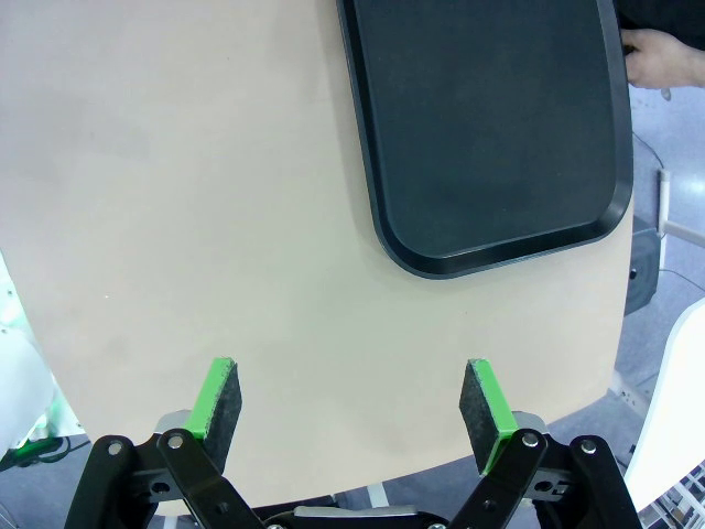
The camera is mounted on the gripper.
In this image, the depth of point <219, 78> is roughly 10 inches.
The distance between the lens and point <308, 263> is 12 inches.
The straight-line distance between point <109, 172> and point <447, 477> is 71 inches.
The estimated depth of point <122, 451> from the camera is 3 inches.
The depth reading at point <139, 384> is 12 inches.
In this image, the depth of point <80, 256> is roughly 10 inches.
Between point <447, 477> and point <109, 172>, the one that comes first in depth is point <109, 172>.
